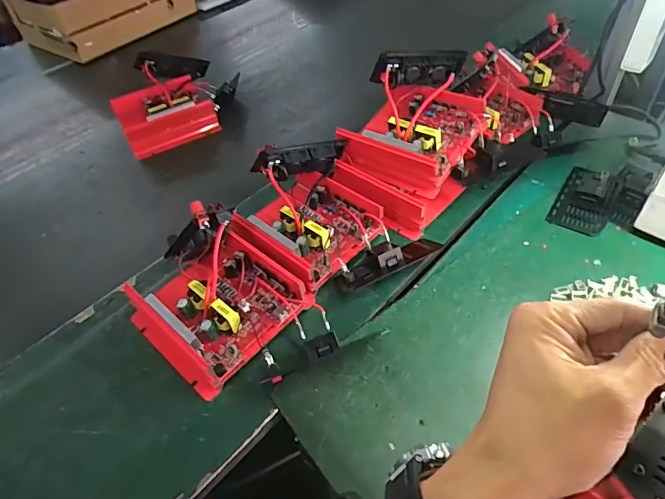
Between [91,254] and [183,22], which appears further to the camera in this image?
[183,22]

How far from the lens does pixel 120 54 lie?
43.60 inches

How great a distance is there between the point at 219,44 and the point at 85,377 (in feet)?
3.378

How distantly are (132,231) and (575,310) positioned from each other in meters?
0.905

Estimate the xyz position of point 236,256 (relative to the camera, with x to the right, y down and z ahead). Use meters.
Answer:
(-0.119, 0.007, 0.573)

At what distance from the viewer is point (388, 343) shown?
532 millimetres

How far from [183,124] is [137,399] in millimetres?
525

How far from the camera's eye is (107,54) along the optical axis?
3.509ft

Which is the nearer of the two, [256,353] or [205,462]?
[205,462]

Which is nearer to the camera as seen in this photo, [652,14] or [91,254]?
[652,14]

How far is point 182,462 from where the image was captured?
472 mm

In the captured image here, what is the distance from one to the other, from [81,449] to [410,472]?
1.241 ft

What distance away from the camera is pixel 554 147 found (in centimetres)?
70.4

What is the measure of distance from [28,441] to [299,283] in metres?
0.326

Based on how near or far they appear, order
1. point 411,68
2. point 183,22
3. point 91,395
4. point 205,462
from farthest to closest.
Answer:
point 183,22, point 411,68, point 91,395, point 205,462

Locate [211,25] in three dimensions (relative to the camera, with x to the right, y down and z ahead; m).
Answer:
(-0.332, -0.616, 1.239)

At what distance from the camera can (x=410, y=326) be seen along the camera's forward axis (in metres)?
0.541

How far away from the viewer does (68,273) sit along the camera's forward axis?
2.752ft

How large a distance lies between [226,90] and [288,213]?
42.0 centimetres

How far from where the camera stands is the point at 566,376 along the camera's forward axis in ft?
0.727

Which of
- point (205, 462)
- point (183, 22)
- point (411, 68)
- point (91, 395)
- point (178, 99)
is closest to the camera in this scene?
point (205, 462)

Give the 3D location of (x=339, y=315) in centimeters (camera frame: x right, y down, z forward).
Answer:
(0.8, 7.9, 56.3)

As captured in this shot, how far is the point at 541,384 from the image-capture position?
22.4 cm
